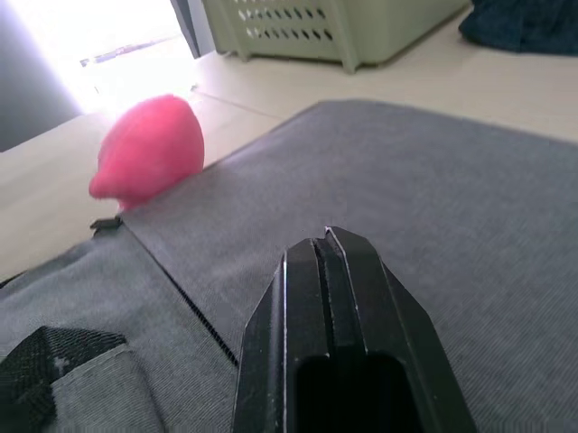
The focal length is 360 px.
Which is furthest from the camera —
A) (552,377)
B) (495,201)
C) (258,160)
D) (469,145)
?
(258,160)

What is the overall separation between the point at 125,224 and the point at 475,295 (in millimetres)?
197

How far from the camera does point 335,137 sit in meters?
0.245

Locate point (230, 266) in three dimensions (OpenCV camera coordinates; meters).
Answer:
(-0.025, 0.022, 0.154)

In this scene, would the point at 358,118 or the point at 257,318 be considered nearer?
the point at 257,318

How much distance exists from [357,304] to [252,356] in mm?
20

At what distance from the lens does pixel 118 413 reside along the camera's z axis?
10.1 cm

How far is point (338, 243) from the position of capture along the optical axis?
7.9 cm

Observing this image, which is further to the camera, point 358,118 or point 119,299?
point 358,118

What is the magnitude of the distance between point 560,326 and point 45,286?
22.5cm

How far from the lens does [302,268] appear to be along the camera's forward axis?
0.071 m

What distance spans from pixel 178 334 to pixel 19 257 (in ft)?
0.857

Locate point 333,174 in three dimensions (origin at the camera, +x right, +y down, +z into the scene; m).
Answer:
(0.025, -0.023, 0.202)

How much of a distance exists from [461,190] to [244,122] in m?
0.277

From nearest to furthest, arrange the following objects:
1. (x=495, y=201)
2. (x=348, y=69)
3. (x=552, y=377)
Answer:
(x=552, y=377)
(x=495, y=201)
(x=348, y=69)

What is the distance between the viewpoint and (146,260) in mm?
180

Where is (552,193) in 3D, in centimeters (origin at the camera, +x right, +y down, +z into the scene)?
(11.3, -0.9, 15.2)

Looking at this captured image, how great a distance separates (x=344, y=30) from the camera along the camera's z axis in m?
0.391

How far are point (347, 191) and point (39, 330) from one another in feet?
0.469

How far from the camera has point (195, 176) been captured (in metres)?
0.257

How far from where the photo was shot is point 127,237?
20.9cm

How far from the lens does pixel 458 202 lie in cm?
15.8
